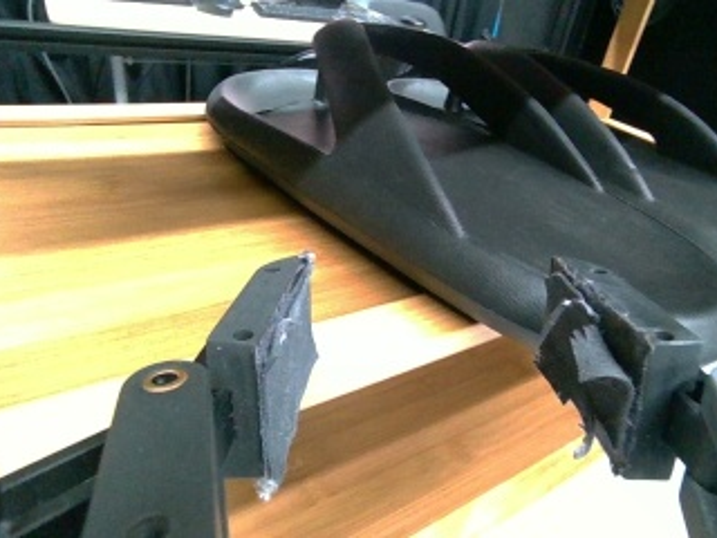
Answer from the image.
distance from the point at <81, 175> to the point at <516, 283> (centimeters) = 18.2
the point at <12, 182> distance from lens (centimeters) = 19.5
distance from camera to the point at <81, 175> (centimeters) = 20.8
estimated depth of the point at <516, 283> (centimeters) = 12.8
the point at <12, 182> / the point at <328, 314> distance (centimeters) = 14.1
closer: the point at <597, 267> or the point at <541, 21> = point at <597, 267>
